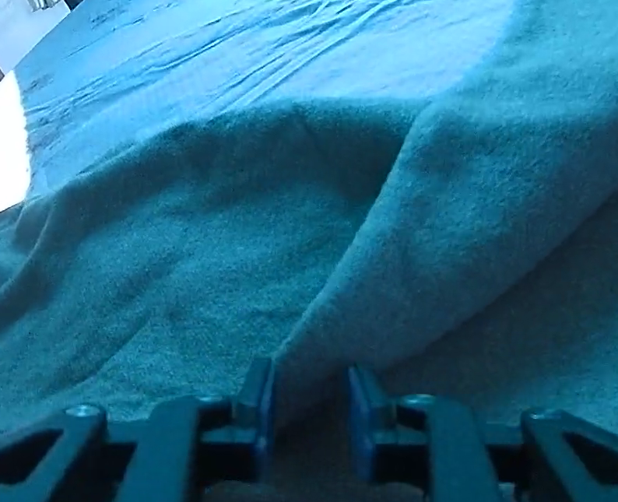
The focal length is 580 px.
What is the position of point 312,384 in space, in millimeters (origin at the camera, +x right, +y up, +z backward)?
(1, -36, -155)

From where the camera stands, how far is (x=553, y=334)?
0.170 m

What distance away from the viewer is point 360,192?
251mm

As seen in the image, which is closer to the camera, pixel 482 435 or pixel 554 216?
pixel 482 435

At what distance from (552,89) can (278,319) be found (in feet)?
0.477

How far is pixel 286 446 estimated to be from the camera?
0.535ft

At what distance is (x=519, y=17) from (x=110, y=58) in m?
0.543

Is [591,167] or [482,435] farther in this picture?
[591,167]

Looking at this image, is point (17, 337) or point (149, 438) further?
point (17, 337)

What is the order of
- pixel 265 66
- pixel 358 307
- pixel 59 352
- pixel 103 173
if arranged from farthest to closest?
1. pixel 265 66
2. pixel 103 173
3. pixel 59 352
4. pixel 358 307

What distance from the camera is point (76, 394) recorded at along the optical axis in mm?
237

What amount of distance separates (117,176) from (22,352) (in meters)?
0.116

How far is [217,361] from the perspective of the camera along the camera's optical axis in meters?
0.221

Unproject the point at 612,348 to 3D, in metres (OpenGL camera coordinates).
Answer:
(0.092, -0.030, -0.157)

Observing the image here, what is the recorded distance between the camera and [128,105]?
51.8cm

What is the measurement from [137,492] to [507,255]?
0.145 metres

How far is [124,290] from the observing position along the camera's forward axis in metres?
0.275

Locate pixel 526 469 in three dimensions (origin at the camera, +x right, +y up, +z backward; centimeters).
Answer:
(3.4, -3.5, -8.3)

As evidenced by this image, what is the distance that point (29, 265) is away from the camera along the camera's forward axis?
1.051 feet

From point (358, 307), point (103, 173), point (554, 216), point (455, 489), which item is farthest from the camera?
point (103, 173)

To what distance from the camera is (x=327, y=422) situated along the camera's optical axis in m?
0.163

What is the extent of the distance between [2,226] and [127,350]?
242 mm

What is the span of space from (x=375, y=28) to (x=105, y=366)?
0.297 metres
